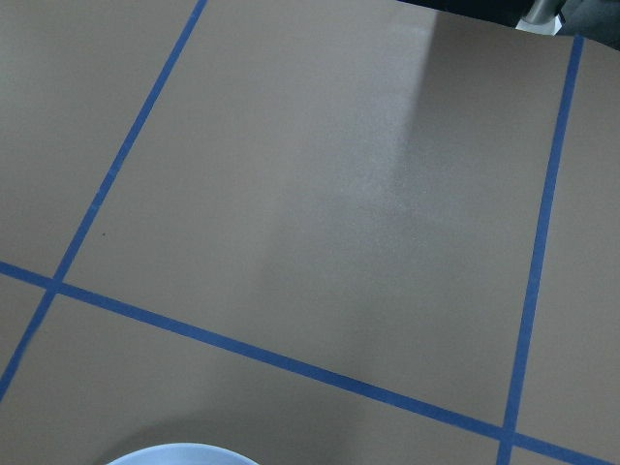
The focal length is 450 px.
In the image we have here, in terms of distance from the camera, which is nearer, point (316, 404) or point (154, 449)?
point (154, 449)

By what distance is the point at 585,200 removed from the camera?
41.6cm

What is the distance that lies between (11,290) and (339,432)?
0.311 meters

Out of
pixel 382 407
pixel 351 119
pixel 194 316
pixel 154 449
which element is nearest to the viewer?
pixel 154 449

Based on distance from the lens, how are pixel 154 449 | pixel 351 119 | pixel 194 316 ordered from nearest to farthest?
pixel 154 449 → pixel 194 316 → pixel 351 119

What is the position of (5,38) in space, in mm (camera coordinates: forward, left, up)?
(488, 336, 212)

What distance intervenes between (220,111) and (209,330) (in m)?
0.218

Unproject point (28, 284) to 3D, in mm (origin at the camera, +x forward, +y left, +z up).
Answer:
(398, 252, -48)

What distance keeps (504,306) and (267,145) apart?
10.32 inches

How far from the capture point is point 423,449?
13.84 inches

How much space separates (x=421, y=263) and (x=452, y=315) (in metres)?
0.051

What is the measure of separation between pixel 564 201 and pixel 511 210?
51mm

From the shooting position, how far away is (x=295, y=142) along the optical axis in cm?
44.1

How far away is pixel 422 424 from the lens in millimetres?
357

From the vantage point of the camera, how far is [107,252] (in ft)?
1.335

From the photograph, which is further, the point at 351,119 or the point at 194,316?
the point at 351,119

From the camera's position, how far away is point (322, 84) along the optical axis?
1.516 feet

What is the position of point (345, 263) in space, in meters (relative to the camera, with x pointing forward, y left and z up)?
(0.400, -0.031, -0.030)

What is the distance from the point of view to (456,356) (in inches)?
14.71

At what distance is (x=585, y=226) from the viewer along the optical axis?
1.339 ft

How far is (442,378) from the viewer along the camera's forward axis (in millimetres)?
368

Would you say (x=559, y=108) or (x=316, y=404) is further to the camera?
(x=559, y=108)

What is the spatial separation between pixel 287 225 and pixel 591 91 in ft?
1.111
